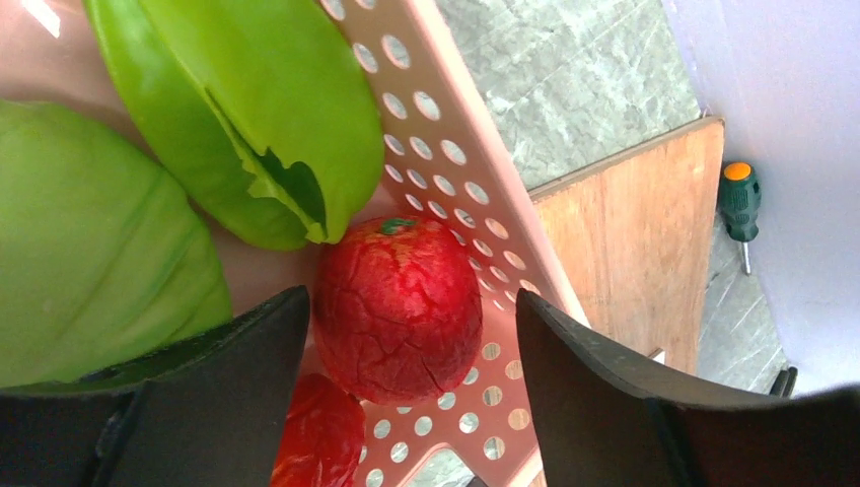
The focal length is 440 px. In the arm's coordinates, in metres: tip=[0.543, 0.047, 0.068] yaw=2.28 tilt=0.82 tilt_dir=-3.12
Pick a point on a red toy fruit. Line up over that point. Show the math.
Red toy fruit: pixel (398, 304)
Going straight down, the gripper lands at: (410, 297)
Gap right in the picture: about -0.012 m
Gap up in the picture: about 0.005 m
Picture right, in the arm's axes = (cos(yaw), sin(yaw)) = (cos(2.28), sin(2.28)) = (-0.651, 0.759)
Picture up, in the arm's axes = (-sin(yaw), cos(yaw)) = (-0.759, -0.651)
Move = gap right * picture right + gap up * picture up = -0.012 * (-0.651, 0.759) + 0.005 * (-0.759, -0.651) = (0.004, -0.012) m
Target = tip + move = (0.543, 0.047) + (0.004, -0.012) = (0.547, 0.035) m
Distance to move = sqrt(0.004^2 + (-0.012)^2) = 0.013 m
Lined up already (within 0.02 m)? 0.013 < 0.02, so yes
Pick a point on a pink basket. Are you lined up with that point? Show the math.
Pink basket: pixel (456, 172)
Going straight down, the gripper lands at: (410, 297)
Gap right in the picture: about 0.004 m
Gap up in the picture: about 0.044 m
Picture right, in the arm's axes = (cos(yaw), sin(yaw)) = (cos(2.28), sin(2.28)) = (-0.651, 0.759)
Picture up, in the arm's axes = (-sin(yaw), cos(yaw)) = (-0.759, -0.651)
Move = gap right * picture right + gap up * picture up = 0.004 * (-0.651, 0.759) + 0.044 * (-0.759, -0.651) = (-0.036, -0.026) m
Target = tip + move = (0.543, 0.047) + (-0.036, -0.026) = (0.507, 0.021) m
Distance to move = sqrt((-0.036)^2 + (-0.026)^2) = 0.044 m
Lined up (within 0.02 m)? 0.044 >= 0.02, so no
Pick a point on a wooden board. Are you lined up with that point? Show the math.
Wooden board: pixel (629, 233)
Going straight down, the gripper lands at: (410, 297)
Gap right in the picture: about 0.183 m
Gap up in the picture: about -0.011 m, after correcting for the viewing angle (in raw pixels, the point is above the landing spot)
Picture right, in the arm's axes = (cos(yaw), sin(yaw)) = (cos(2.28), sin(2.28)) = (-0.651, 0.759)
Picture up, in the arm's axes = (-sin(yaw), cos(yaw)) = (-0.759, -0.651)
Move = gap right * picture right + gap up * picture up = 0.183 * (-0.651, 0.759) + (-0.011) * (-0.759, -0.651) = (-0.111, 0.146) m
Target = tip + move = (0.543, 0.047) + (-0.111, 0.146) = (0.432, 0.193) m
Distance to move = sqrt((-0.111)^2 + 0.146^2) = 0.183 m
Lined up (within 0.02 m)? 0.183 >= 0.02, so no
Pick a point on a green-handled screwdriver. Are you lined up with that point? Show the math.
Green-handled screwdriver: pixel (738, 203)
Going straight down, the gripper lands at: (410, 297)
Gap right in the picture: about 0.312 m
Gap up in the picture: about -0.002 m
Picture right, in the arm's axes = (cos(yaw), sin(yaw)) = (cos(2.28), sin(2.28)) = (-0.651, 0.759)
Picture up, in the arm's axes = (-sin(yaw), cos(yaw)) = (-0.759, -0.651)
Move = gap right * picture right + gap up * picture up = 0.312 * (-0.651, 0.759) + (-0.002) * (-0.759, -0.651) = (-0.202, 0.238) m
Target = tip + move = (0.543, 0.047) + (-0.202, 0.238) = (0.341, 0.285) m
Distance to move = sqrt((-0.202)^2 + 0.238^2) = 0.312 m
Lined up (within 0.02 m)? 0.312 >= 0.02, so no
